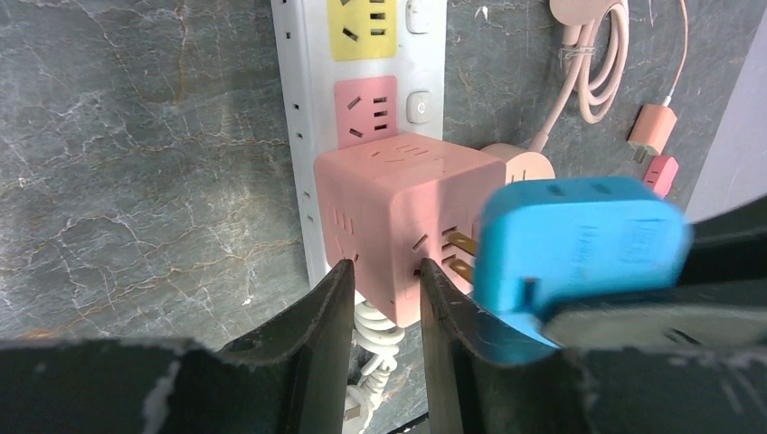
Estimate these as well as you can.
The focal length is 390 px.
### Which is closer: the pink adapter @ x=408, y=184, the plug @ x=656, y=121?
pink adapter

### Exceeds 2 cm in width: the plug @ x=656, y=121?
Yes

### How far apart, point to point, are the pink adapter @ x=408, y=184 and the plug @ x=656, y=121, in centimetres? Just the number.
39.3

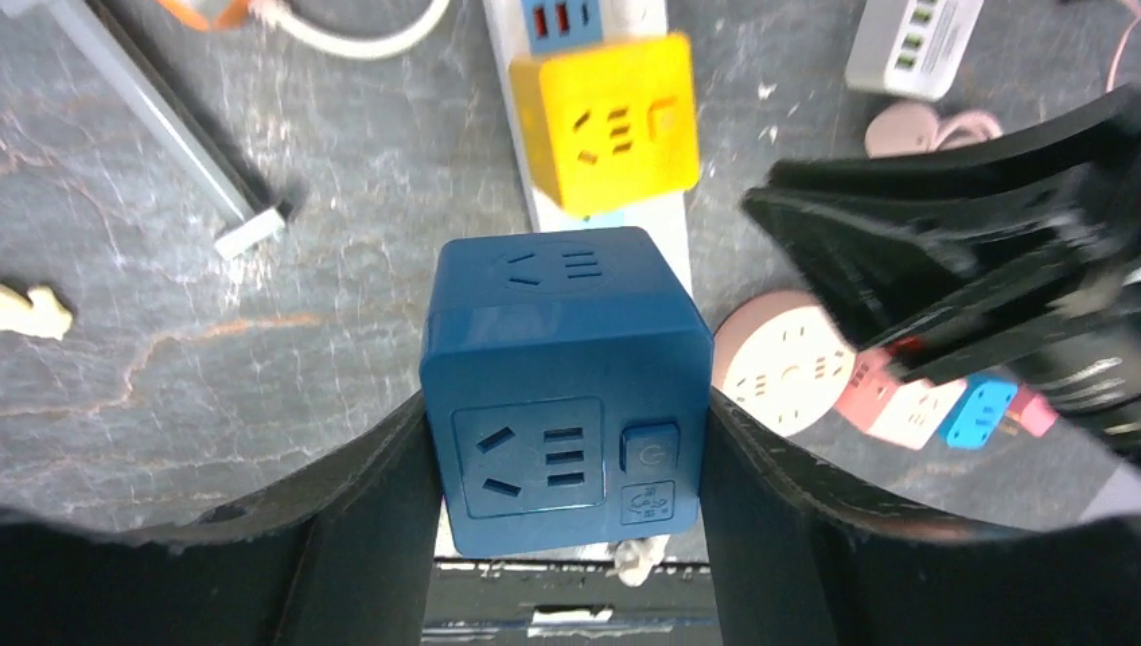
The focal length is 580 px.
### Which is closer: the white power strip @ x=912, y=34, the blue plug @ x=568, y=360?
blue plug

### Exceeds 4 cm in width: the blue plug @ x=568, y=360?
Yes

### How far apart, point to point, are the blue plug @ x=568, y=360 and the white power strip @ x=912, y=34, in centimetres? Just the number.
30.6

